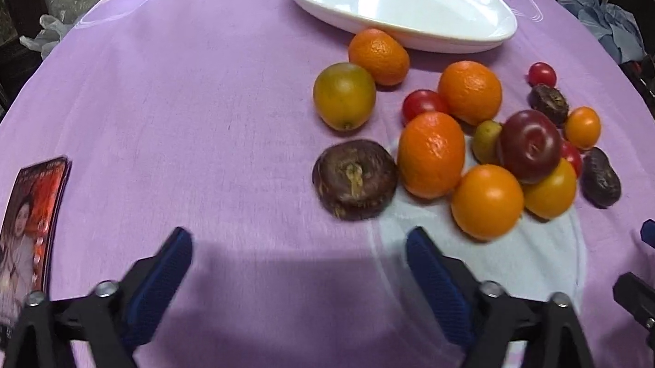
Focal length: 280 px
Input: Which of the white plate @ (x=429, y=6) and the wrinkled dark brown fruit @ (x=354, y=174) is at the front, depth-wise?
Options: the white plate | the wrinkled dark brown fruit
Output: the wrinkled dark brown fruit
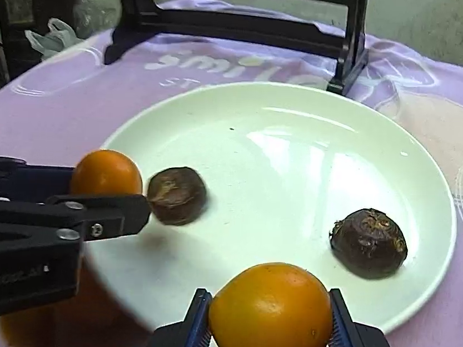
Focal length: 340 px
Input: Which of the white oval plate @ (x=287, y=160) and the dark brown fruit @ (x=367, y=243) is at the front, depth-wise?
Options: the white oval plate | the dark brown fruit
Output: the dark brown fruit
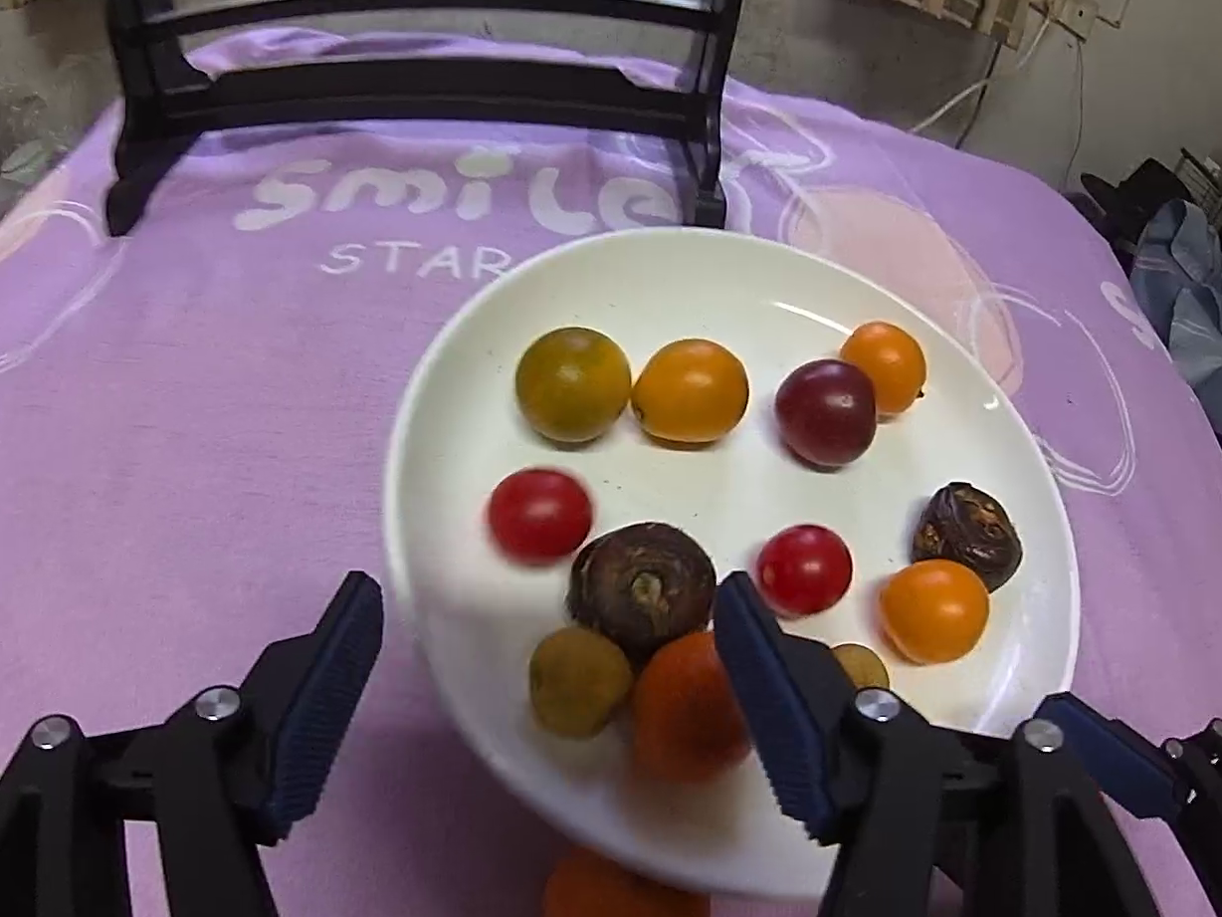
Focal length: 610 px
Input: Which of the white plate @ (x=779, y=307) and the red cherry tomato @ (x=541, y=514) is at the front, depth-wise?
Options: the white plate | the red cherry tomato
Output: the red cherry tomato
